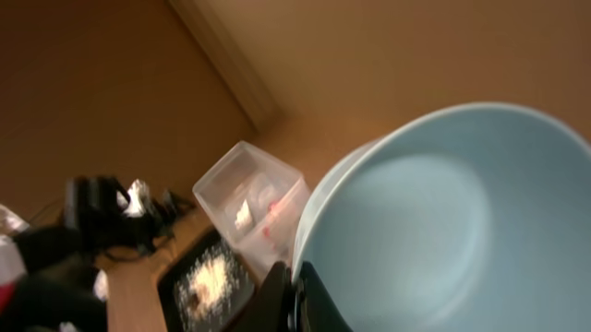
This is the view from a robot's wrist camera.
So how far away from us is the spot at pixel (x=78, y=28) in this picture? (Unit: mm)

774

From the camera's point of view, which is nearer: the spot at pixel (x=260, y=157) or the spot at pixel (x=379, y=284)?

spot at pixel (x=379, y=284)

distance from the spot at pixel (x=216, y=160) to the spot at pixel (x=460, y=36)? (Unit: mm)

832

Of the spot at pixel (x=460, y=36) and the spot at pixel (x=216, y=160), which sits deeper in the scene?

spot at pixel (x=216, y=160)

